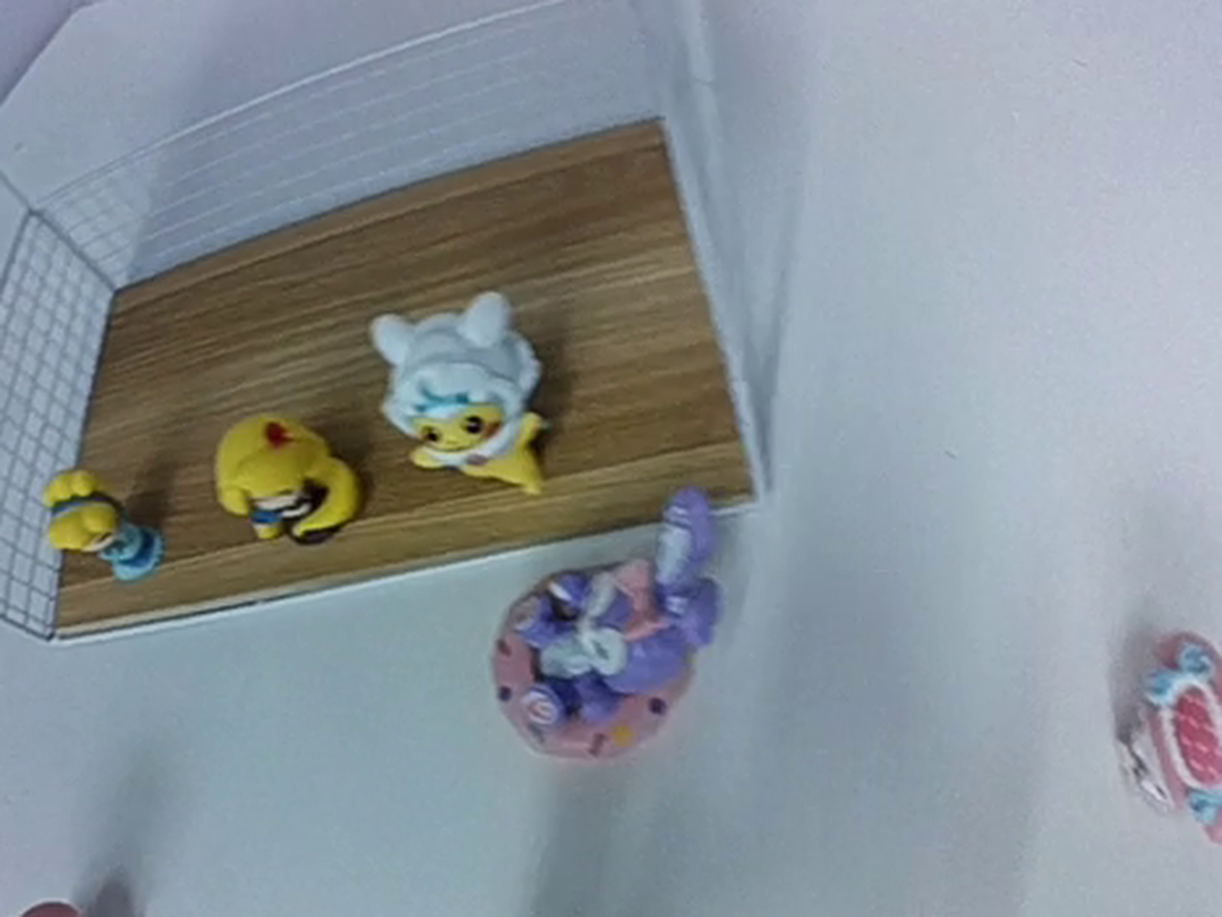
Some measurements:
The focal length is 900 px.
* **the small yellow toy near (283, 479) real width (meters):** 0.037
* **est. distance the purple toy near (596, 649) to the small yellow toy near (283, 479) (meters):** 0.115
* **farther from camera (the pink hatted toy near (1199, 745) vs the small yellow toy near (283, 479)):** small yellow toy
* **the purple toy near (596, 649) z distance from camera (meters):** 0.250
